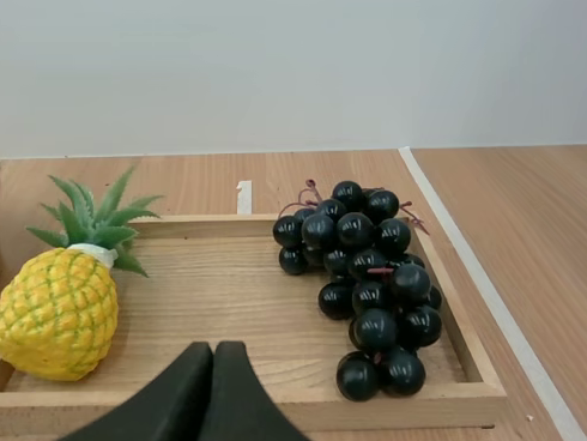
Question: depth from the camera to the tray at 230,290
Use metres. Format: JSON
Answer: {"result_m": 0.298}

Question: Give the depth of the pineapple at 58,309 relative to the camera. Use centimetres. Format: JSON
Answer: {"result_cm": 21.0}

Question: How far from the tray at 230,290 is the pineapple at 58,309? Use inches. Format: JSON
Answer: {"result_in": 4.4}

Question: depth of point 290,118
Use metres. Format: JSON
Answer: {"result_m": 0.465}

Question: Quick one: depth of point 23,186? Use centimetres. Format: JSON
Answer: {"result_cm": 42.0}

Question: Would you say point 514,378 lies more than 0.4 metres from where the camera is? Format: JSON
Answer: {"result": false}

